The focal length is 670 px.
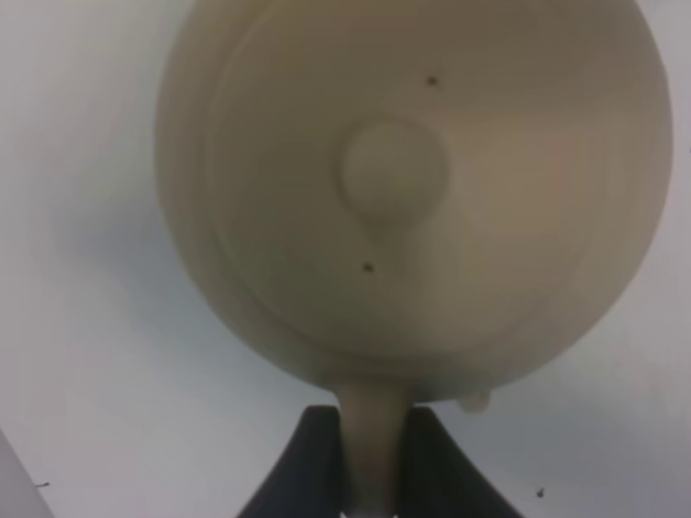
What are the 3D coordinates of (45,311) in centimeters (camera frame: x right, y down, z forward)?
(-13.6, 2.4, 30.7)

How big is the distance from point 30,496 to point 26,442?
0.036m

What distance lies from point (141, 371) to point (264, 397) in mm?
59

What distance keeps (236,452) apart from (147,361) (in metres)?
0.057

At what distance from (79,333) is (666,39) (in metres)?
0.262

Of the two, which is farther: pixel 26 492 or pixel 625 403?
pixel 26 492

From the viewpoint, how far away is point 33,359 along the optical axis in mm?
319

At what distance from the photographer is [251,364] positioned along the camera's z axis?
28.5cm

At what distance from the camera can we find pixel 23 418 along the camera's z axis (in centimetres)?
34.1

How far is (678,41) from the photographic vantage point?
0.679 ft

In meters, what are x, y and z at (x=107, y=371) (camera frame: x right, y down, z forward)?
(-0.110, 0.052, 0.311)

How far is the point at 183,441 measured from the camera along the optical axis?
30.6cm

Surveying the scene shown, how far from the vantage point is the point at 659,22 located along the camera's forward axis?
0.675ft

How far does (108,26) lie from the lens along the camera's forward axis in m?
0.251

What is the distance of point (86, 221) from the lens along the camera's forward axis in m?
0.286
